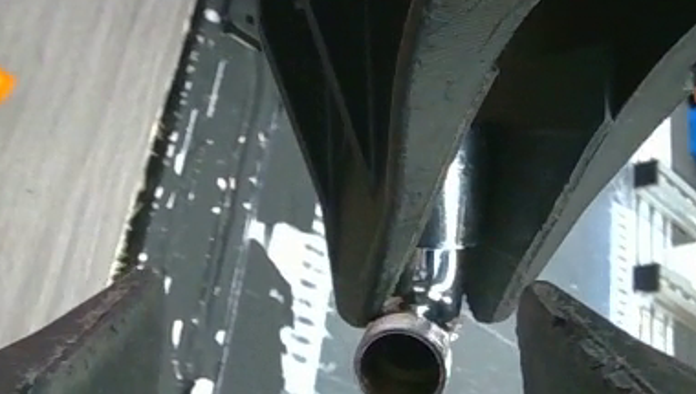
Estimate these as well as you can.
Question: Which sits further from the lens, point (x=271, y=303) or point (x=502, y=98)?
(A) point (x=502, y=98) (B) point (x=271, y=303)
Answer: (B)

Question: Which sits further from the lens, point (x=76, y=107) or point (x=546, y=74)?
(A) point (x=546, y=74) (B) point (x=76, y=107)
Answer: (B)

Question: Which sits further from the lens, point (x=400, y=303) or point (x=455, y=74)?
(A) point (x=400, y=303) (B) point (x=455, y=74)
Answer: (A)

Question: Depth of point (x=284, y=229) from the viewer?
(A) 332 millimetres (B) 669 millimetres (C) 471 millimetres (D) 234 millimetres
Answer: (C)

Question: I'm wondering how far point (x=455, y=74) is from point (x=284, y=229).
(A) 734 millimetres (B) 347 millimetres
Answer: (B)

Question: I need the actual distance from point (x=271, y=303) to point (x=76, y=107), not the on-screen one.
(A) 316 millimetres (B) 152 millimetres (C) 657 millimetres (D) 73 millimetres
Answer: (B)

